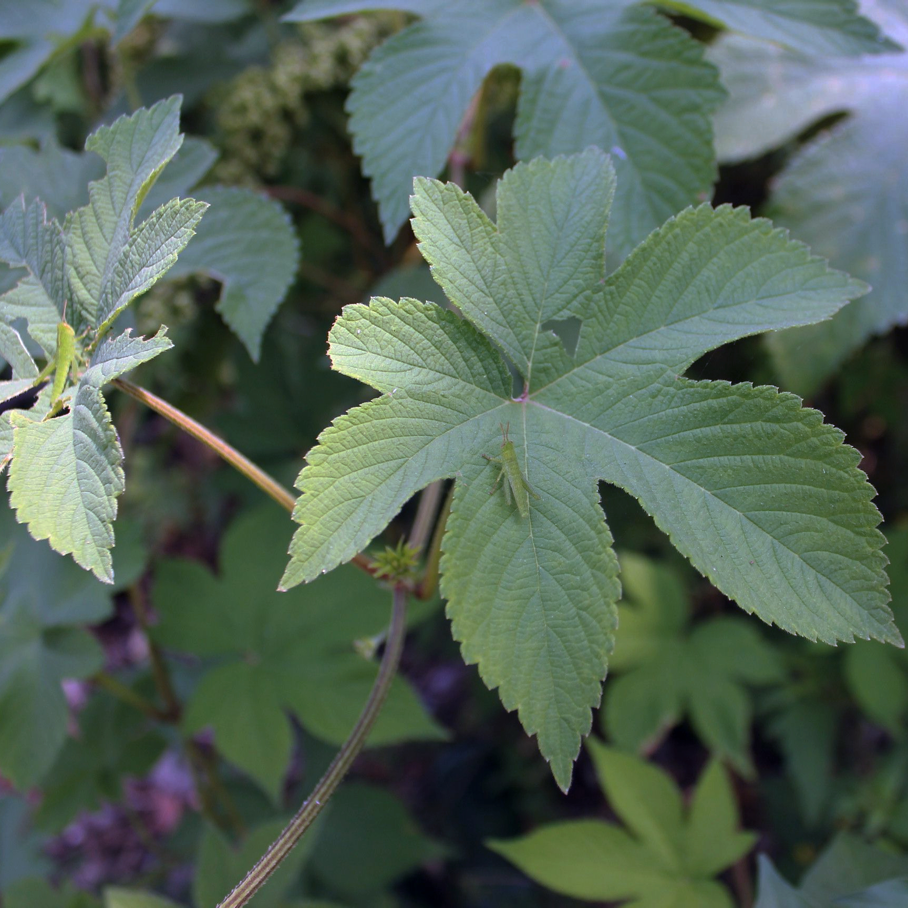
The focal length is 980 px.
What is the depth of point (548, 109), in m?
0.24
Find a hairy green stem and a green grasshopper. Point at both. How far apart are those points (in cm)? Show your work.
Hairy green stem: pixel (223, 452), depth ≈ 19.1 cm
Green grasshopper: pixel (512, 477), depth ≈ 17.9 cm
Difference across the image ≈ 5.7 cm
Depth difference = 19.1 − 17.9 = 1.2 cm
Distance = √(difference across the image² + depth difference²) = √(5.7² + 1.2²) = 5.8 cm
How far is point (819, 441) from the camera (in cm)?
17.6
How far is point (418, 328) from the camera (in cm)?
18.5
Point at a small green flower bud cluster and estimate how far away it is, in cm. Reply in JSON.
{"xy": [284, 94], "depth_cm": 31.4}
